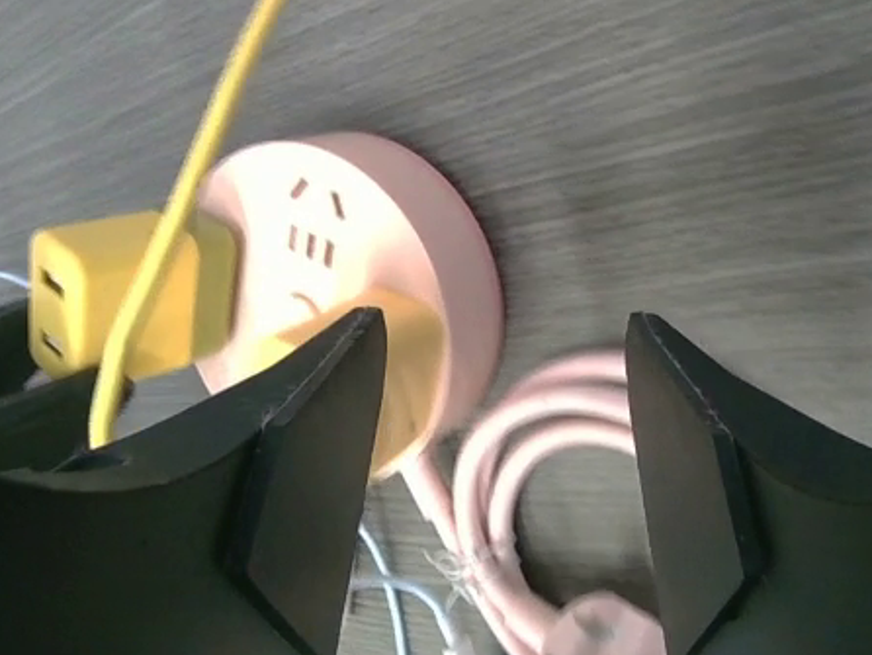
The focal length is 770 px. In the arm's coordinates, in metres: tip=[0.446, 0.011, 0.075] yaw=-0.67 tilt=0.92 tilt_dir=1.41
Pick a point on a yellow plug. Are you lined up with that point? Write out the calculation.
Yellow plug: pixel (85, 262)
Going straight down, the gripper lands at: (623, 286)
Gap right in the picture ~ -0.102 m
Gap up in the picture ~ 0.008 m
Picture right, in the arm's axes = (cos(yaw), sin(yaw)) = (cos(-0.67), sin(-0.67)) = (0.784, -0.621)
Picture up, in the arm's axes = (-sin(yaw), cos(yaw)) = (0.621, 0.784)
Move = gap right * picture right + gap up * picture up = -0.102 * (0.784, -0.621) + 0.008 * (0.621, 0.784) = (-0.075, 0.070) m
Target = tip + move = (0.446, 0.011) + (-0.075, 0.070) = (0.371, 0.081) m
Length of the move = sqrt((-0.075)**2 + 0.070**2) = 0.103 m
Lined up (within 0.02 m)? 0.103 >= 0.02, so no
